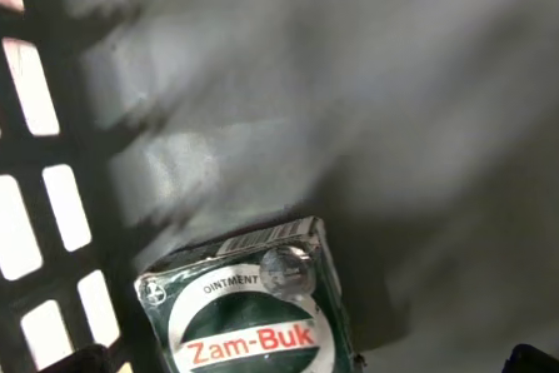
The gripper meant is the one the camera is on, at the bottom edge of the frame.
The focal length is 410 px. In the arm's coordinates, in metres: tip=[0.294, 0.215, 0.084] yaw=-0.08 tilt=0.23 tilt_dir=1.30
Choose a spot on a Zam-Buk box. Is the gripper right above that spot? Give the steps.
Zam-Buk box: at (253, 331)
Where the gripper would land: (296, 307)
Offset right in the picture ≈ -0.013 m
Offset up in the picture ≈ -0.009 m
Picture right, in the arm's axes = (cos(yaw), sin(yaw)) = (cos(-0.08), sin(-0.08)) = (0.997, -0.080)
Picture up, in the arm's axes = (-sin(yaw), cos(yaw)) = (0.080, 0.997)
Move = offset right × picture right + offset up × picture up = -0.013 × (0.997, -0.080) + (-0.009) × (0.080, 0.997) = (-0.014, -0.008) m
New position = tip + move = (0.294, 0.215) + (-0.014, -0.008) = (0.280, 0.207) m
Length of the move = √((-0.014)² + (-0.008)²) = 0.016 m
Lined up (within 0.02 m)? 0.016 < 0.02, so yes
